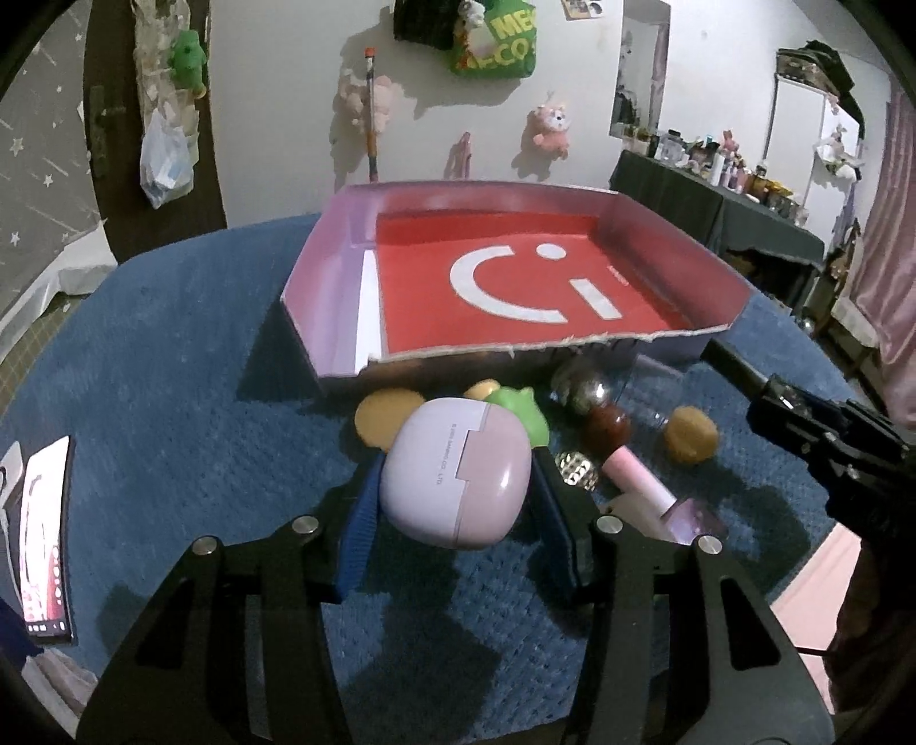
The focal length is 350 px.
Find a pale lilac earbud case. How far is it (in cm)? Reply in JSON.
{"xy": [455, 473], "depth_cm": 9.8}
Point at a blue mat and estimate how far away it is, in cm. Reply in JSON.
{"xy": [172, 355], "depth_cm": 21.7}
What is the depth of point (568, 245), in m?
0.365
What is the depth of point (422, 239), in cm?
34.9
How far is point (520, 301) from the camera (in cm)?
28.0
